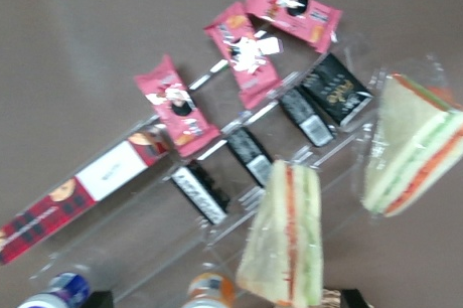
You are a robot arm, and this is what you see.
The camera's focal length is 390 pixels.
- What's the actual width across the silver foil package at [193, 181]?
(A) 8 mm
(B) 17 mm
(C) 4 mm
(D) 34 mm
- D
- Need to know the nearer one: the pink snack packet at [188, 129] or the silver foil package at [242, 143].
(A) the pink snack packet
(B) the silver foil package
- B
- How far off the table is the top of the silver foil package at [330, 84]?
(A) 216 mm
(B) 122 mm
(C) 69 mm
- B
